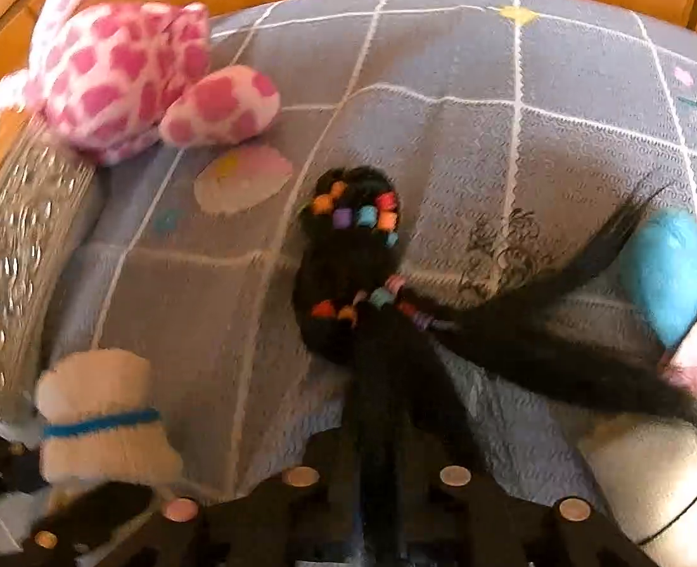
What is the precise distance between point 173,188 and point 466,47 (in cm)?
20.3

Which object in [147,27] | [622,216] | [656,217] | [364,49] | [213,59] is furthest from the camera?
[213,59]

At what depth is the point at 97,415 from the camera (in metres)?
0.111

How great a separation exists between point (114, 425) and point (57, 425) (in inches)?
0.92

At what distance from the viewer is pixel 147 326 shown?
0.595 ft

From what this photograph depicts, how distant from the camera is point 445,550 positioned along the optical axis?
61 millimetres

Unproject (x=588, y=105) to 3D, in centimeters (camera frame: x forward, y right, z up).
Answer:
(17.4, 13.5, 10.3)

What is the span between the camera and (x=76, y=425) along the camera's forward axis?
106 millimetres

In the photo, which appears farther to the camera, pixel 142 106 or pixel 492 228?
pixel 142 106

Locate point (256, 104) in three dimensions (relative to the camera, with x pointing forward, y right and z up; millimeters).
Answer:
(194, -52, 98)

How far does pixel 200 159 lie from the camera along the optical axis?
0.730 ft

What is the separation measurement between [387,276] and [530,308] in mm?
58

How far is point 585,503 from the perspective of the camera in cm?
6.0

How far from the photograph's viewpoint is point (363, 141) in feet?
0.642

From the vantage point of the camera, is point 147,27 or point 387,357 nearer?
point 387,357

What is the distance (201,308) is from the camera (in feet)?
0.583

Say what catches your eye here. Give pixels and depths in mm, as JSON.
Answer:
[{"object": "black hairpiece", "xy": [349, 259], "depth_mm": 143}, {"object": "cream roll", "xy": [669, 494], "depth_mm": 78}]

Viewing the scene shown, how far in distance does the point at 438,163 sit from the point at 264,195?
0.293 feet
